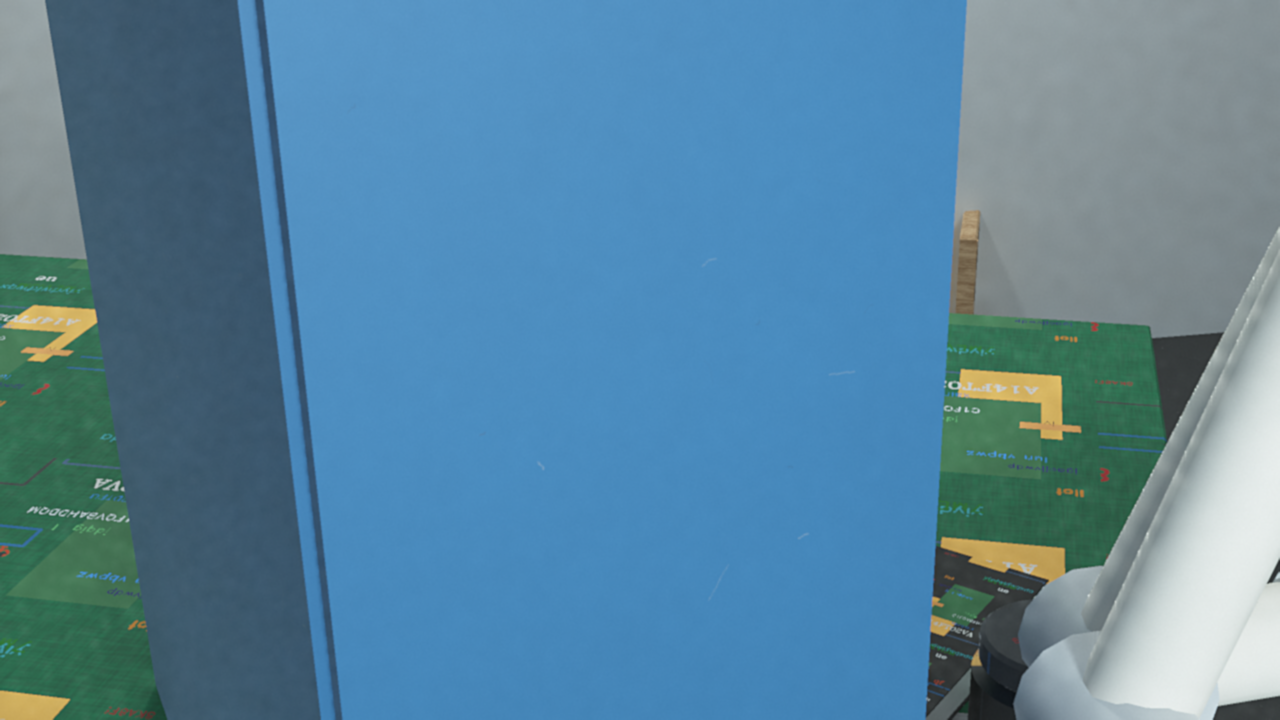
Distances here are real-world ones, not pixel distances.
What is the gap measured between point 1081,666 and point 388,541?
320 mm

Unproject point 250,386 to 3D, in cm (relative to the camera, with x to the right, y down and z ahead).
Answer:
(-9.6, 0.7, 41.5)

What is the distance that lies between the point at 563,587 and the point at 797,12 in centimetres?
15.0

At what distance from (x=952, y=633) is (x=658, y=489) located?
1.600ft

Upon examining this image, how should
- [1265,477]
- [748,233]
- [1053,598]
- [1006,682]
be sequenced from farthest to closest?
[1006,682], [1053,598], [1265,477], [748,233]

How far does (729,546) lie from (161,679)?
49.1 centimetres

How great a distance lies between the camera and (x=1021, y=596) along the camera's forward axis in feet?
2.944

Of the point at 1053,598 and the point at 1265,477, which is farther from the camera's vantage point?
the point at 1053,598

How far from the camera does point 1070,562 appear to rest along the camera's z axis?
3.182ft

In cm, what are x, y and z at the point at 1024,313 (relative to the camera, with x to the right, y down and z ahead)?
(78.6, -9.5, 342.3)

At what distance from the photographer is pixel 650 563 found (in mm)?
425

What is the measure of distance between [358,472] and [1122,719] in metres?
0.323

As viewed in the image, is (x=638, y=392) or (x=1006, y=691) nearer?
(x=638, y=392)

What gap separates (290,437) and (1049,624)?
14.97 inches

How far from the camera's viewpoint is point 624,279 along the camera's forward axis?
39.1cm

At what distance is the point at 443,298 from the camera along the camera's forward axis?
0.374 meters

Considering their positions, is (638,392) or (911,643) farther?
(911,643)

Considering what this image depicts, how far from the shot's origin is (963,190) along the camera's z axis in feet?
10.808

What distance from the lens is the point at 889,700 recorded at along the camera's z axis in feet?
1.569

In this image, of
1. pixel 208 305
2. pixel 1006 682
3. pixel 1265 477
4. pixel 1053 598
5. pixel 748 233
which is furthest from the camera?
pixel 1006 682

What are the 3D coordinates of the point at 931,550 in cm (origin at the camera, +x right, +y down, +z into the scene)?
(8.1, 5.3, 46.4)

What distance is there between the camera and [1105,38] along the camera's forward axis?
3214mm

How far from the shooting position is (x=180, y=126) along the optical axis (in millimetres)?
441
